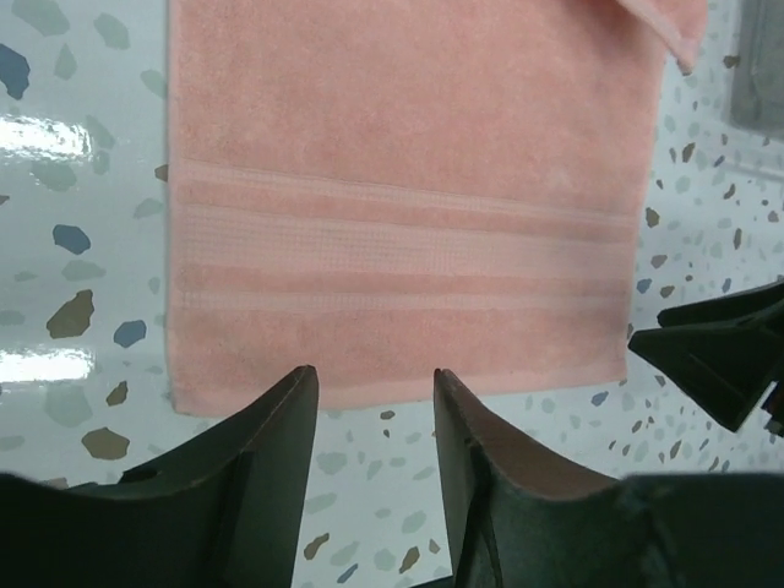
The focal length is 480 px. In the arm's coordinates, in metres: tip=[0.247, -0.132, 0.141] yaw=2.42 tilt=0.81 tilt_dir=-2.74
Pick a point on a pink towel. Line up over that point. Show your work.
Pink towel: pixel (409, 178)
Spot straight below the gripper: (282, 313)
Gap right in the image ≈ 0.079 m
Gap up in the image ≈ 0.079 m
Image right, in the arm's axes = (cos(yaw), sin(yaw)) = (cos(2.42), sin(2.42)) = (-0.751, 0.661)
Image up, in the arm's axes = (-sin(yaw), cos(yaw)) = (-0.661, -0.751)
Move = gap right · image right + gap up · image up = 0.079 · (-0.751, 0.661) + 0.079 · (-0.661, -0.751) = (-0.112, -0.007) m
New position = tip + move = (0.247, -0.132) + (-0.112, -0.007) = (0.135, -0.139) m
Length of the move = √((-0.112)² + (-0.007)²) = 0.112 m
Lined up before moving (within 0.02 m)? 0.112 ≥ 0.02, so no
